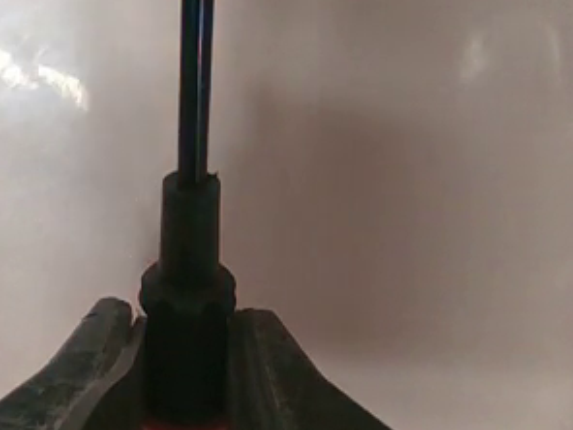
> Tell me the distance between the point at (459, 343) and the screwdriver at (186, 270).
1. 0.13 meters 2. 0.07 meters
2
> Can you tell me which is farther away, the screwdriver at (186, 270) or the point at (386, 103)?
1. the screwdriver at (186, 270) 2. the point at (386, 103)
2
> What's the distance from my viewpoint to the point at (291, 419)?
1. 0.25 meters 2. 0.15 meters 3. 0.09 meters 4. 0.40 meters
3
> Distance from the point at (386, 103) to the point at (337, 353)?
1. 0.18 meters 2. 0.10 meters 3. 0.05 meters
3
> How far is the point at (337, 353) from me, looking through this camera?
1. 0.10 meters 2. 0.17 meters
2
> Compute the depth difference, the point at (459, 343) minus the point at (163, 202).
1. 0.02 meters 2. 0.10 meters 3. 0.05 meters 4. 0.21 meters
3
